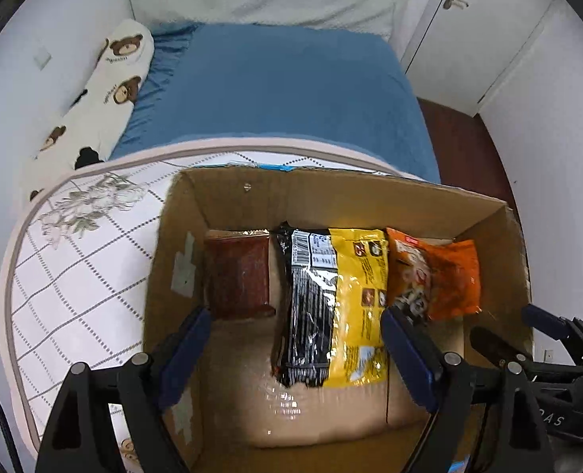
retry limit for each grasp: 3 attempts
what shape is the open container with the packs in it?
it's roughly rectangular.
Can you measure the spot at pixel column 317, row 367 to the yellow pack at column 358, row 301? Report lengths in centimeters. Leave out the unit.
6.8
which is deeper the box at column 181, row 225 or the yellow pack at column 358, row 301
yellow pack
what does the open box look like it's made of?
brown cardboard
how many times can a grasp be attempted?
3 attempts
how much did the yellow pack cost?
i can't tell its price from the photo.
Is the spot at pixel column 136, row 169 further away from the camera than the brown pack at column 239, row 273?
yes
